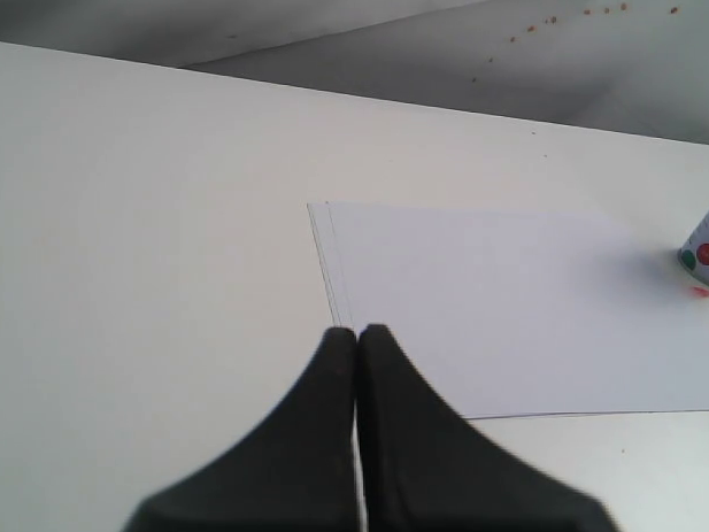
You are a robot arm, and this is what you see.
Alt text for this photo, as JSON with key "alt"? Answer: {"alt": "A dark gripper above a pale table with flat white paper and part of a dotted object at the right edge"}
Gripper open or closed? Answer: The gripper looks closed, with its tips together or nearly so.
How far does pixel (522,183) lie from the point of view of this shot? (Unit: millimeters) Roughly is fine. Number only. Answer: 588
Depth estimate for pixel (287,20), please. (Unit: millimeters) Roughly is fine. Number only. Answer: 705
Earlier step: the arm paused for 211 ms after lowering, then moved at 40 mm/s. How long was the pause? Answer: The arm paused for 211 ms.
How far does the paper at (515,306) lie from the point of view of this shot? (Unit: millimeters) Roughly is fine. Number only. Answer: 439
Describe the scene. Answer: A pale tabletop holds a flat, white, paper-like rectangle, with a dark gripper reaching in from the bottom. At the right edge, part of a light object with red and green dots is visible. Behind the table is a blurry grey area with a few small reddish spots.
